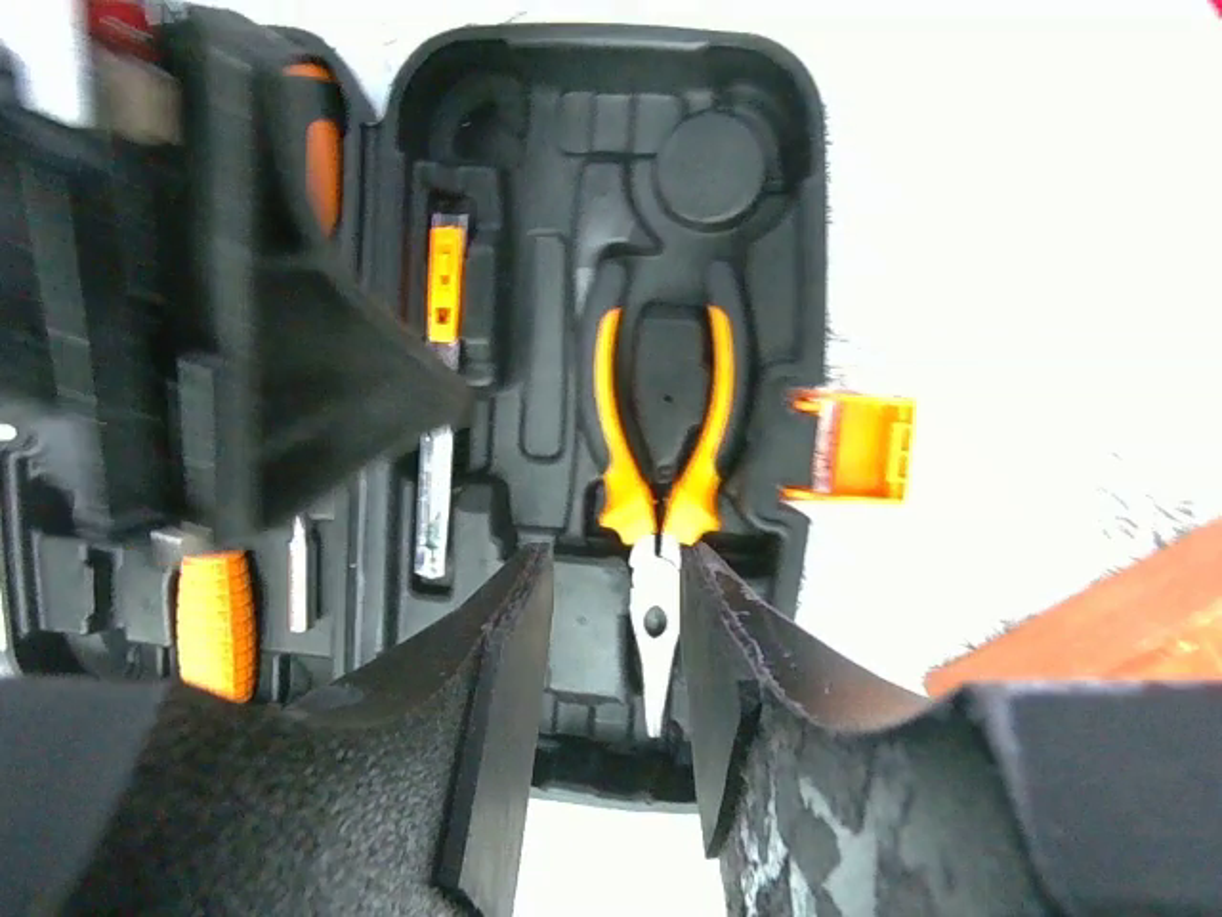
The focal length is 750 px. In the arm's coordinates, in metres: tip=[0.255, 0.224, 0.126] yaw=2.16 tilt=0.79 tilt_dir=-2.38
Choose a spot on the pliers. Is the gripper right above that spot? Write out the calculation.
Pliers: pixel (631, 505)
Spot straight below the gripper: (669, 495)
Error right in the image ≈ -0.013 m
Error up in the image ≈ -0.003 m
Image right, in the arm's axes = (cos(yaw), sin(yaw)) = (cos(2.16), sin(2.16)) = (-0.556, 0.831)
Image up, in the arm's axes = (-sin(yaw), cos(yaw)) = (-0.831, -0.556)
Move = error right × image right + error up × image up = -0.013 × (-0.556, 0.831) + (-0.003) × (-0.831, -0.556) = (0.010, -0.009) m
Target = tip + move = (0.255, 0.224) + (0.010, -0.009) = (0.265, 0.215) m
Distance to move = √(0.010² + (-0.009)²) = 0.013 m
Lined up (within 0.02 m)? 0.013 < 0.02, so yes
